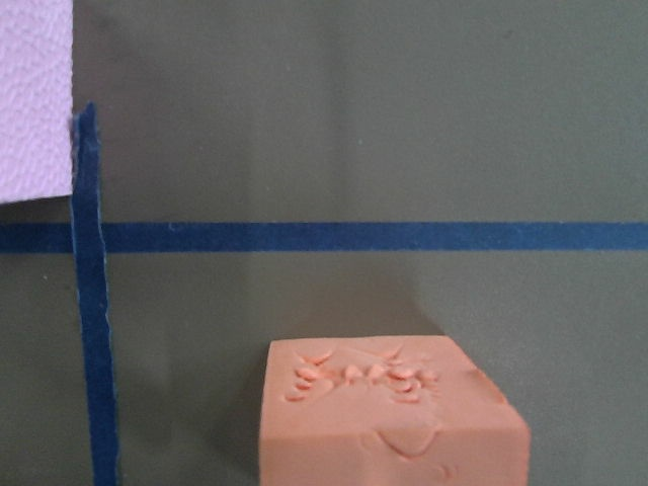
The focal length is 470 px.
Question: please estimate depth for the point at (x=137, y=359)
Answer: 6.2in

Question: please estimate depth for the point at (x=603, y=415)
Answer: 7.0in

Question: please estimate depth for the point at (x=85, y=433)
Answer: 6.4in

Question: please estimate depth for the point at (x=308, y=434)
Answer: 4.1in

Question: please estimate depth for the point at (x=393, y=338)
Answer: 6.4in

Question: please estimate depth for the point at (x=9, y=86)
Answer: 4.3in

